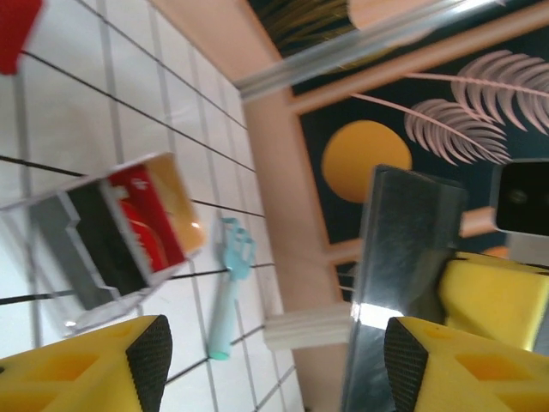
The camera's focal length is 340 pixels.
Which direction word would guide someone correctly about where the red card at (x=141, y=206) is relative to the blue fork at (x=238, y=253), left or right? Answer: Left.
To get the red card at (x=141, y=206) sharp after focusing on the blue fork at (x=238, y=253), would the focus have to move farther out? Answer: No.
To touch the red card at (x=141, y=206) and then the blue fork at (x=238, y=253), should the gripper travel to the right or left? Answer: Right.
Would a depth camera at this viewpoint give the red card at (x=141, y=206) a greater depth reading than the blue fork at (x=238, y=253)? Answer: No.
